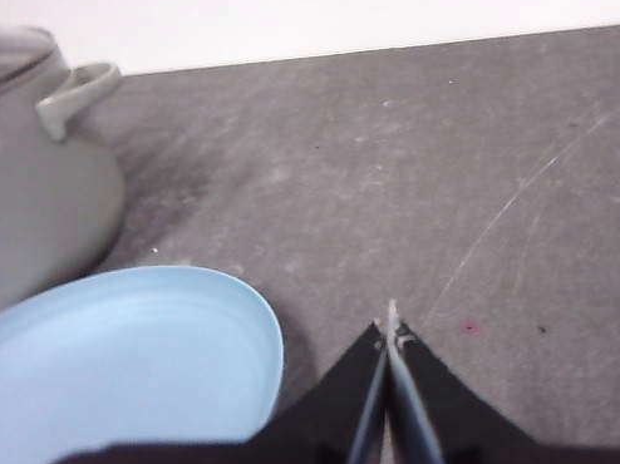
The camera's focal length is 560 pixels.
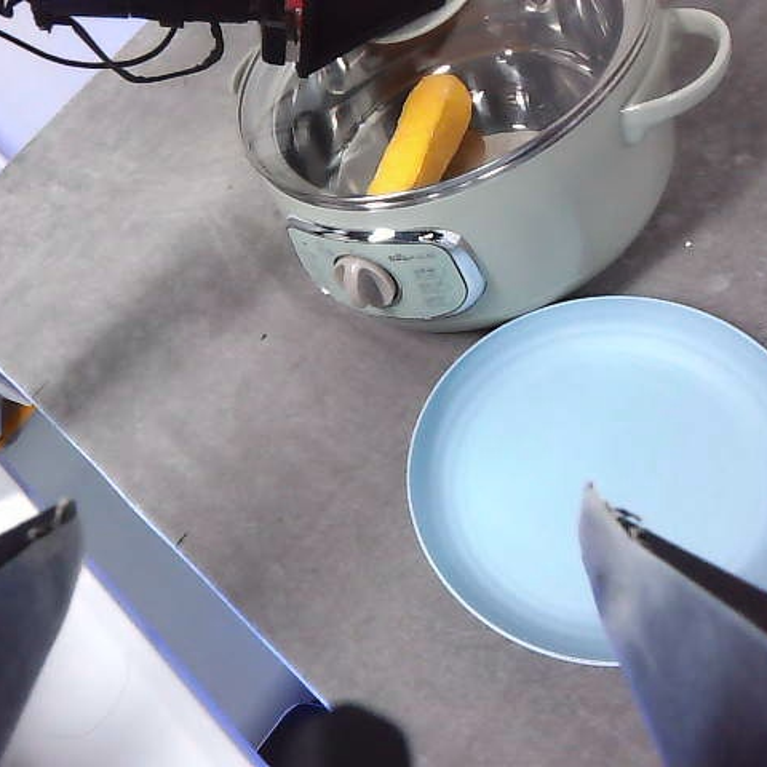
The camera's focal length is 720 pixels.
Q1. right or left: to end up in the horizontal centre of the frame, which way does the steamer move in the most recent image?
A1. left

